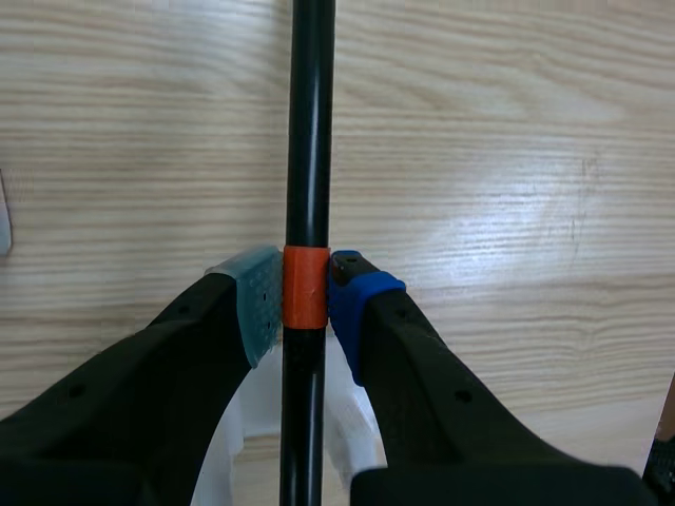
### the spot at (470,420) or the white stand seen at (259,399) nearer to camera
The spot at (470,420).

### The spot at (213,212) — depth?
Approx. 16.0 cm.

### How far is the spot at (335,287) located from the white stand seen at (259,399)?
Approx. 10.0 cm.

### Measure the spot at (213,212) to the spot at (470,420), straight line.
Approx. 12.9 cm.

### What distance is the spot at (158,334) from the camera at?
Approx. 7.3 cm.

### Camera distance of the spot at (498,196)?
Approx. 19.4 cm.

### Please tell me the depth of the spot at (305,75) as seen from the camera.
Approx. 11.3 cm.

